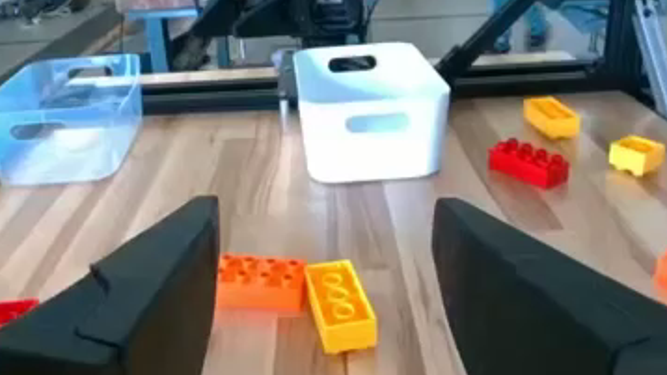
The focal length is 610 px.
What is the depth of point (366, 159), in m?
0.557
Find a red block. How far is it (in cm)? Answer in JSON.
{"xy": [541, 166], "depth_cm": 53.1}
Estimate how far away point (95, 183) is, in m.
0.605
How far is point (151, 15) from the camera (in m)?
1.825
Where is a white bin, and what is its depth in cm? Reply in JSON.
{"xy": [371, 111], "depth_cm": 53.7}
